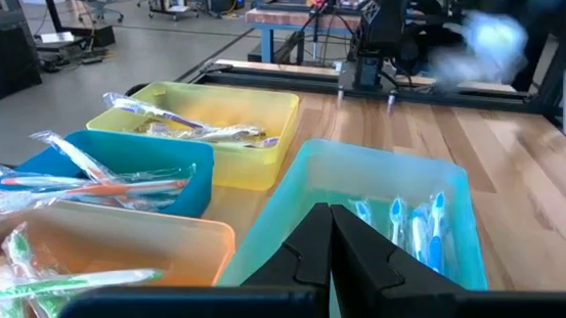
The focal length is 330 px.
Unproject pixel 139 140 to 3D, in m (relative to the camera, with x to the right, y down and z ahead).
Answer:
(-0.178, -0.023, 0.422)

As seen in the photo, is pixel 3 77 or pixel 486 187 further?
pixel 3 77

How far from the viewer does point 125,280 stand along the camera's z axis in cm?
29.0

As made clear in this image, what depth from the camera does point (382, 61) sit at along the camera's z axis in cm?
69.4

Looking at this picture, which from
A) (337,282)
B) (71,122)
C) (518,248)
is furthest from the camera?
(71,122)

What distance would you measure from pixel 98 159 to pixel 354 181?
336 mm

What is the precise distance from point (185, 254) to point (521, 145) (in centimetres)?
57.5

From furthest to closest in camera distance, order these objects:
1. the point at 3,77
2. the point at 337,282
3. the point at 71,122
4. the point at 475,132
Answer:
the point at 3,77
the point at 71,122
the point at 475,132
the point at 337,282

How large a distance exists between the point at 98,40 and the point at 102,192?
15.916ft

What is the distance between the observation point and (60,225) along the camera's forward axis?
0.326 metres

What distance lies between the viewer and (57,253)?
33.4 cm

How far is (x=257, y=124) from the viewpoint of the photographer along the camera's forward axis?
59.5cm

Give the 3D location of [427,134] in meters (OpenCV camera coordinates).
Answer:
(0.263, -0.045, 0.591)

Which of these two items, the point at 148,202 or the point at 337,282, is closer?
the point at 337,282

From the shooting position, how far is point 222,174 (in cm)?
43.8

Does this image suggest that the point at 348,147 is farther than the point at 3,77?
No

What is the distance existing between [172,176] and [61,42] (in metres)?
4.514

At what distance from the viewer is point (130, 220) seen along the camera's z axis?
1.010ft

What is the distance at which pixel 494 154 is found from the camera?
0.528m

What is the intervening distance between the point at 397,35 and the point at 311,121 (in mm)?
233

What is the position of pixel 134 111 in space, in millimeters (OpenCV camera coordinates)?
(-218, -69, 499)

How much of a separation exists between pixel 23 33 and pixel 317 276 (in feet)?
14.230

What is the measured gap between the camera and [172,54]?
166.73 inches
